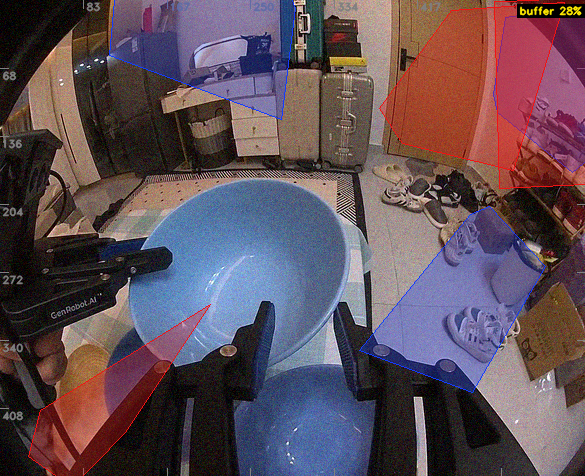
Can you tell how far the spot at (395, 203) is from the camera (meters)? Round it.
1.5 m
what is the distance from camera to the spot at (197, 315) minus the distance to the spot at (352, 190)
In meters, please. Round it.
-1.5 m
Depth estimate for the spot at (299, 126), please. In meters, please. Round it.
1.7 m
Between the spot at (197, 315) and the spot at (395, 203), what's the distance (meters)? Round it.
1.6 m
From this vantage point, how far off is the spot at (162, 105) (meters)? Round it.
1.6 m
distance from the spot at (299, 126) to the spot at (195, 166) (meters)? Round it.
1.2 m
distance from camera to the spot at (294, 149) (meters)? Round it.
1.9 m
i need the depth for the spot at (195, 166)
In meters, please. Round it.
2.1 m
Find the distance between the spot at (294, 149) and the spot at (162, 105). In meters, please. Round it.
1.5 m
